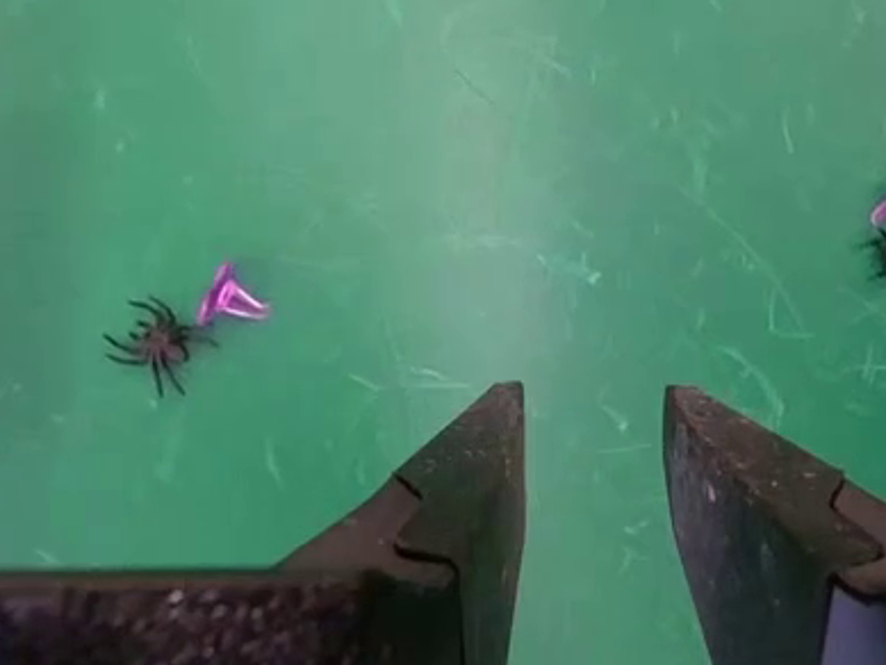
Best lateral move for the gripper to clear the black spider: right.
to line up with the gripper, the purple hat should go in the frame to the right.
